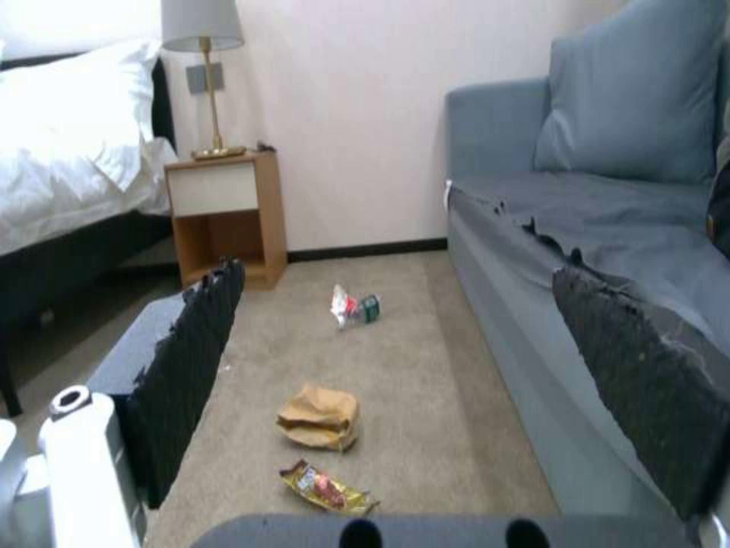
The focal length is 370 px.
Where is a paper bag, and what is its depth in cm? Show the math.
Pixel: (318, 417)
Opposite edges: (281, 409), (355, 425)
Span in the image = sqrt((355 - 281)^2 + (425 - 409)^2) = 76 px
Physical span: about 17.3 cm
Distance from the camera = focal length * physical span / span in the image = 370 * 17.3 / 76 = 84.2 cm
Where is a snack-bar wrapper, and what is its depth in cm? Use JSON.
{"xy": [310, 482], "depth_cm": 71.6}
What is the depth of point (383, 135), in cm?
180.9
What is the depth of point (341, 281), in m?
1.658
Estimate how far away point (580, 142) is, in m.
1.308
